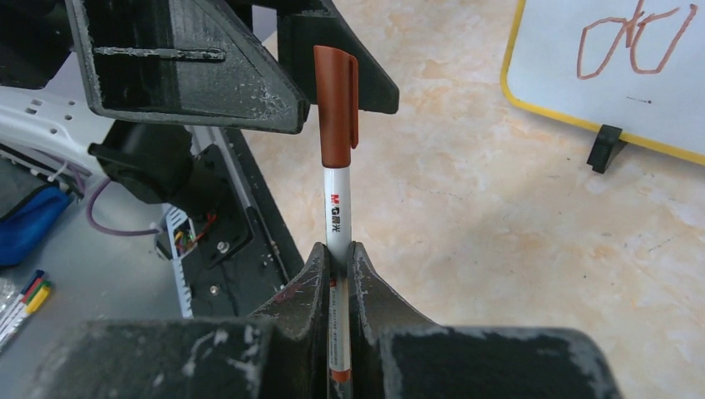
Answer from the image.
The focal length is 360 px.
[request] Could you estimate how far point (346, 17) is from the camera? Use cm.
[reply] 54.6 cm
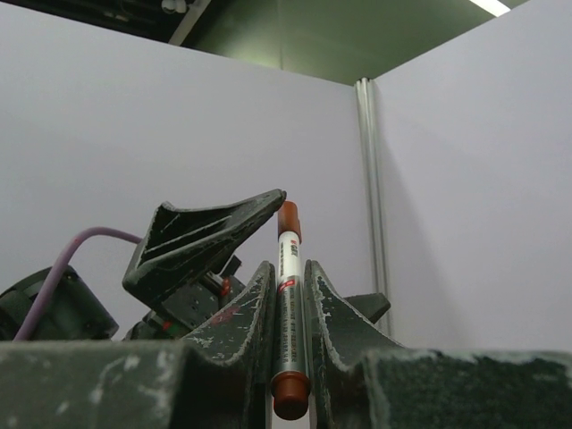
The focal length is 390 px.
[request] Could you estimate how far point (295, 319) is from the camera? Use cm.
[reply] 11.9 cm
